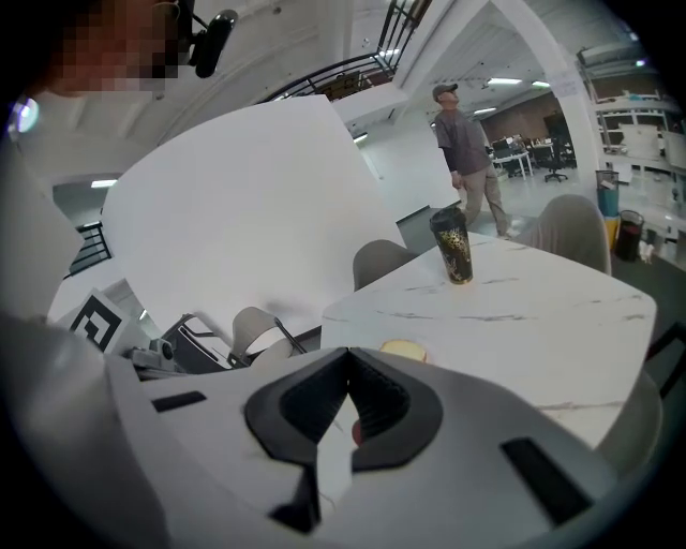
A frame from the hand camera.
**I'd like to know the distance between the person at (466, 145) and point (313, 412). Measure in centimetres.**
181.1cm

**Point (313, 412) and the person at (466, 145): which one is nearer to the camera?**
Point (313, 412)

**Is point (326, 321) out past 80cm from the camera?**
Nope

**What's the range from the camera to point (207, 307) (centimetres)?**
157.7cm

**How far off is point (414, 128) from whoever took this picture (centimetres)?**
286.5cm

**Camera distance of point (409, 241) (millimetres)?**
2755mm

